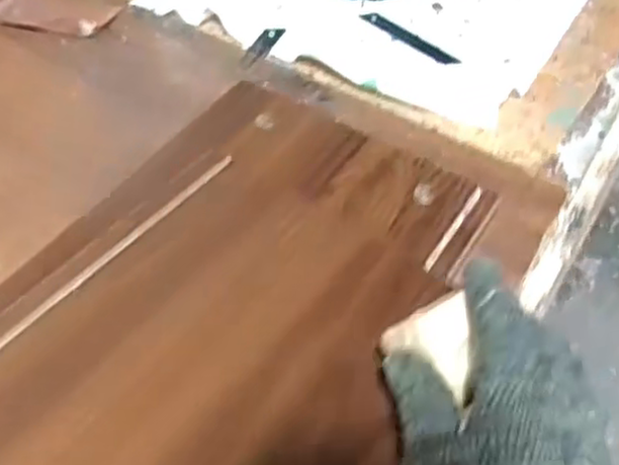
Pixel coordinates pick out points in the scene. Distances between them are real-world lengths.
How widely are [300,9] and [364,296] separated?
32.7 cm

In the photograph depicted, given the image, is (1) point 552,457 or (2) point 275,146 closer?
(1) point 552,457

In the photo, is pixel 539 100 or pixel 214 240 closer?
pixel 214 240

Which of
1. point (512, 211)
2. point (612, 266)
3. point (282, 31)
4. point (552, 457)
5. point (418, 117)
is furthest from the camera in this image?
point (612, 266)

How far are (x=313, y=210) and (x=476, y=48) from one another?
25.8cm

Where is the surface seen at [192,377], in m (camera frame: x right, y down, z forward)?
(-0.059, 0.074, 0.380)

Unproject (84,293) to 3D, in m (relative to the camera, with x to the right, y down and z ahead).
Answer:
(-0.122, 0.033, 0.410)

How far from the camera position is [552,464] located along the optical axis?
29.1 centimetres

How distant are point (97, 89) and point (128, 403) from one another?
0.928ft

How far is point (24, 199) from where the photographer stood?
495mm

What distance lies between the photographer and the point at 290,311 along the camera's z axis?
1.332 feet

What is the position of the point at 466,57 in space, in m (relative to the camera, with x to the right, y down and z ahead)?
(0.131, -0.146, 0.615)

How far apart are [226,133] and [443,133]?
0.532ft

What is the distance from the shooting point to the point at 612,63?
61.5 cm

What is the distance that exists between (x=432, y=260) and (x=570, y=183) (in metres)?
0.15

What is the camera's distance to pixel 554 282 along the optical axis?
0.47 meters

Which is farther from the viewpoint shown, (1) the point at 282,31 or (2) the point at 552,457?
(1) the point at 282,31

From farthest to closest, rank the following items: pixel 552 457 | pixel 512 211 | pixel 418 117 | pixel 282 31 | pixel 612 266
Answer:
pixel 612 266
pixel 282 31
pixel 418 117
pixel 512 211
pixel 552 457

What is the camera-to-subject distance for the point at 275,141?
19.91 inches

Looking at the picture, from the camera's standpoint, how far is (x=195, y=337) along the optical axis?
39.5 cm

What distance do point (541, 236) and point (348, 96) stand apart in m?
0.19

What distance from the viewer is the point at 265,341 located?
1.290 feet

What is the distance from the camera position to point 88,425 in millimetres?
361
